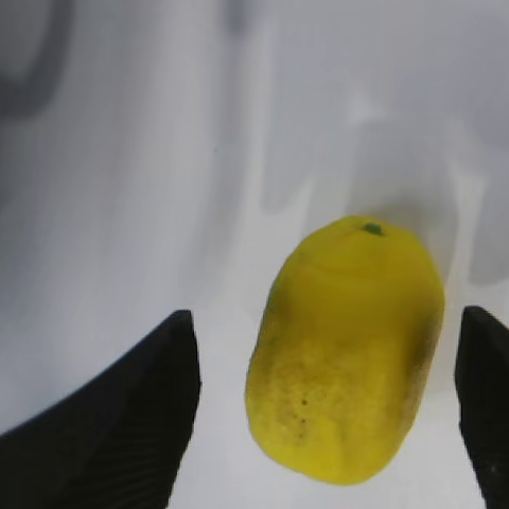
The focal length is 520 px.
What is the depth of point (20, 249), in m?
0.199
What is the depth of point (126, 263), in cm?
18.4
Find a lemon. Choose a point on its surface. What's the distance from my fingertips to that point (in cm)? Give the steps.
Where the fingertips would meet: pixel (323, 344), depth ~ 12.1 cm
Lemon: pixel (346, 348), depth ~ 11.4 cm
Forward = object depth - fingertip depth = 11.4 - 12.1 = -0.7 cm
Right of the fingertips ~ 0.5 cm
Down from the fingertips ~ -0.1 cm
Total distance = sqrt(forward**2 + right**2 + down**2) = sqrt((-0.7)**2 + 0.5**2 + (-0.1)**2) = 0.9 cm
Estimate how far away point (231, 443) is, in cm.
18.2
